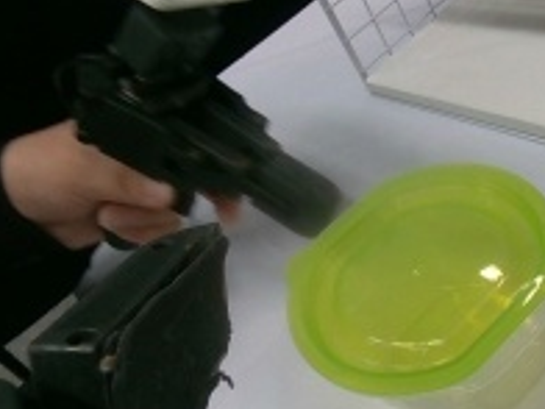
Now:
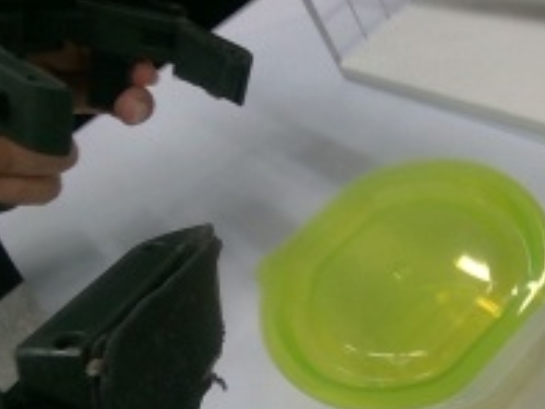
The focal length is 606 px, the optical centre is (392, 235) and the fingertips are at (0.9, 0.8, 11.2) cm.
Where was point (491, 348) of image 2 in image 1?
[500, 336]
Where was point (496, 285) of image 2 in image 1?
[507, 279]
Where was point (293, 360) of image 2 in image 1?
[317, 350]
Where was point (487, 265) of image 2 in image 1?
[500, 262]
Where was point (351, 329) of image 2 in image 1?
[374, 321]
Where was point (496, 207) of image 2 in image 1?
[509, 208]
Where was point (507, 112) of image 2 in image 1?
[524, 120]
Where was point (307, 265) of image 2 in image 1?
[332, 263]
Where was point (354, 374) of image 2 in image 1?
[375, 362]
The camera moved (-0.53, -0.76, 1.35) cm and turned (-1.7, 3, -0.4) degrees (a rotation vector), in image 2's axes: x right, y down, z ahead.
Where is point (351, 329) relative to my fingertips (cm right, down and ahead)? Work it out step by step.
Same point in image 1: (374, 321)
Lens distortion: small
Without the rotation = (374, 321) rotated by (1.7, -3, 0.4) degrees = (342, 303)
Parallax in y = 303 - 329 = -26 px
Pixels from centre = 303 - 235 = 68 px
Depth = (focal length · move down - pixels from centre · move ahead) / parallax = (606 · (-0.76) - 68 · 1.35) / (-26) = (-460.56 - 91.8) / (-26) = -552.36 / (-26) = 21.2 cm
Right of the camera = (x - centre x) · depth / focal length = (351 - 392) · 21.2 / 606 = -1.4 cm
Down from the camera = (y - centre y) · depth / focal length = (329 - 235) · 21.2 / 606 = 3.3 cm
Offset = (right, down, depth) - fingertips = (-1.4, 3.3, 21.2) - (0.9, 0.8, 11.2) = (-2.3, 2.5, 10.0) cm
Would closing now pinch that exact spot? no
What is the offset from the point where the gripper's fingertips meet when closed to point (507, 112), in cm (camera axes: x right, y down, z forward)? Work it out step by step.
Same point in image 1: (524, 120)
Lens distortion: small
Without the rotation = (524, 120) rotated by (1.7, -3, 0.4) degrees = (493, 103)
Parallax in x = 493 - 507 = -14 px
Pixels from centre = 493 - 392 = 101 px
Depth = (focal length · move right - pixels from centre · move ahead) / parallax = (606 · (-0.53) - 101 · 1.35) / (-14) = (-321.18 - 136.35) / (-14) = -457.53 / (-14) = 32.7 cm
Right of the camera = (x - centre x) · depth / focal length = (507 - 392) · 32.7 / 606 = 6.2 cm
Down from the camera = (y - centre y) · depth / focal length = (112 - 235) · 32.7 / 606 = -6.6 cm
Offset = (right, down, depth) - fingertips = (6.2, -6.6, 32.7) - (0.9, 0.8, 11.2) = (5.3, -7.4, 21.5) cm
Would closing now pinch that exact spot? no
